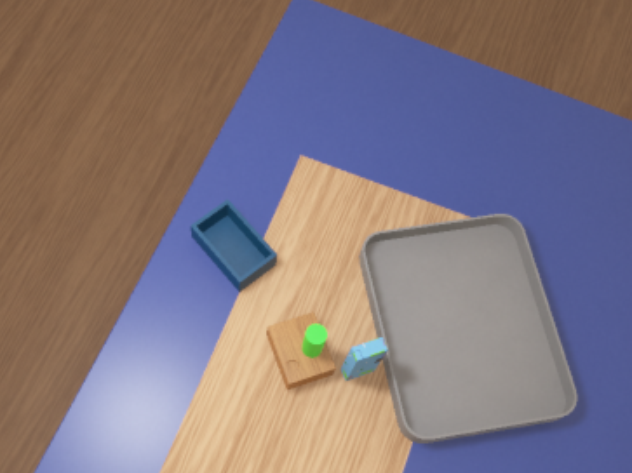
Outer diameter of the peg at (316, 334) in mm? 29 millimeters
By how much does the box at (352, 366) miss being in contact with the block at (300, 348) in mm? 13 millimeters
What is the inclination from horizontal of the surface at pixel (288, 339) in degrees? 0 deg
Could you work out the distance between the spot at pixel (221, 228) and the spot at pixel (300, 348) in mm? 235 millimeters
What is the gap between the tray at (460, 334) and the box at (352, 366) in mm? 16 millimeters
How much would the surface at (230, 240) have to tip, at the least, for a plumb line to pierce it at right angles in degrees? 0 deg
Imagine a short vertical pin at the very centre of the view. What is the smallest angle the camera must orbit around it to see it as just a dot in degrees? 26 deg
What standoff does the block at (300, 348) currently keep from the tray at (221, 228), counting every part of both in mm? 77 millimeters
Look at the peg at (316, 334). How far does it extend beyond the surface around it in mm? 64 millimeters
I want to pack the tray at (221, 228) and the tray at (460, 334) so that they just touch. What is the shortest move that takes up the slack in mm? 128 millimeters
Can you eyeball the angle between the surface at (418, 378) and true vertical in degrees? 90 deg
